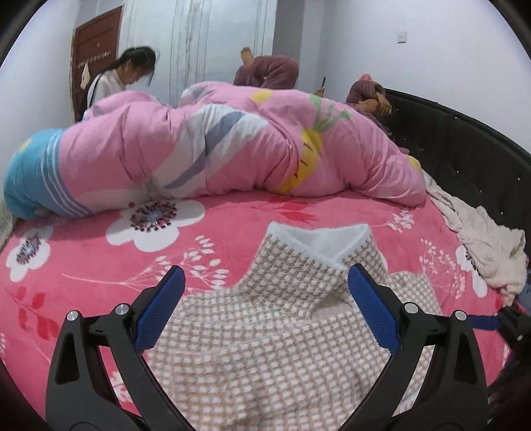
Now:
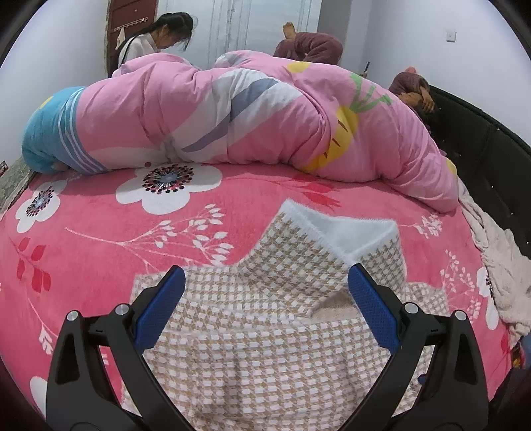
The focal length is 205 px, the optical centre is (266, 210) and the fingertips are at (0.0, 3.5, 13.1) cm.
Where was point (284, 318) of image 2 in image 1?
[288, 322]
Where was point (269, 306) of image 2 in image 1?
[273, 315]
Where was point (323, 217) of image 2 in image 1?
[304, 232]
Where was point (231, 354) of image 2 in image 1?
[251, 361]
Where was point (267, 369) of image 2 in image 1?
[285, 367]
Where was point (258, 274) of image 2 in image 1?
[258, 290]
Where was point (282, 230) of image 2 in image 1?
[272, 249]
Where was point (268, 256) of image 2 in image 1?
[264, 272]
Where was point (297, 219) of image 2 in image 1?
[283, 237]
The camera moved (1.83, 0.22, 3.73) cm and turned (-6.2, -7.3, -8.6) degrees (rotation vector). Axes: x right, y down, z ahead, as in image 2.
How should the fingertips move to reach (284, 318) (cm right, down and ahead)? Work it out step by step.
Match in image 1: (288, 322)
Lens distortion: too large to triangulate
Depth ≈ 21.1 cm
Right of the camera ≈ 2.1 cm
Down from the camera ≈ 12.3 cm
Offset = (right, down, depth) − fingertips = (2.1, 12.3, 21.1) − (0.0, 3.5, 13.1) = (2.1, 8.8, 8.0) cm
Would closing now pinch that exact spot? no
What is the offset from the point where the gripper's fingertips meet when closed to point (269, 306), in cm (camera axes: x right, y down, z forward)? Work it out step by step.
Match in image 1: (273, 315)
Lens distortion: too large to triangulate
Depth ≈ 22.3 cm
Right of the camera ≈ 0.4 cm
Down from the camera ≈ 11.3 cm
Offset = (right, down, depth) − fingertips = (0.4, 11.3, 22.3) − (0.0, 3.5, 13.1) = (0.4, 7.8, 9.2) cm
Would closing now pinch that exact spot? no
